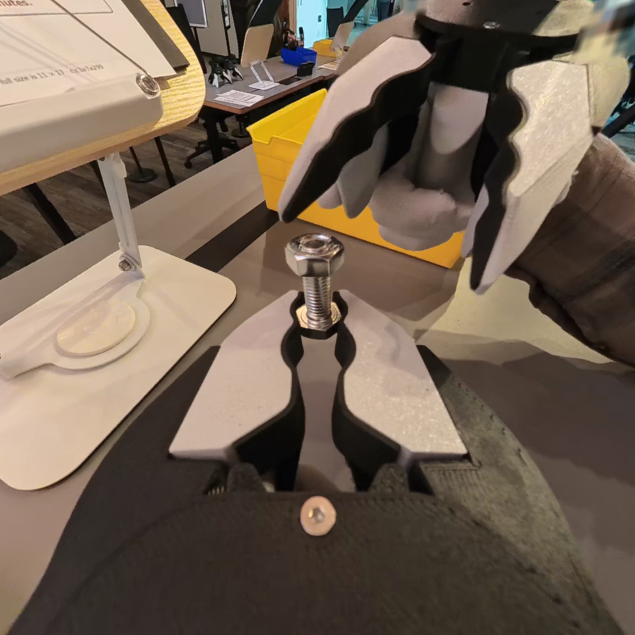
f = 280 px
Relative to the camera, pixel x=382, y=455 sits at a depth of 6.5 centimeters.
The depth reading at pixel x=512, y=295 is 32.9 centimeters.
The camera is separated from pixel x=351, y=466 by 20.7 centimeters.
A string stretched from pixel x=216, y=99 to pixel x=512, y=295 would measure 239.1 centimeters.
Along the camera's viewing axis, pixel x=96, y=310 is 27.3 centimeters out.
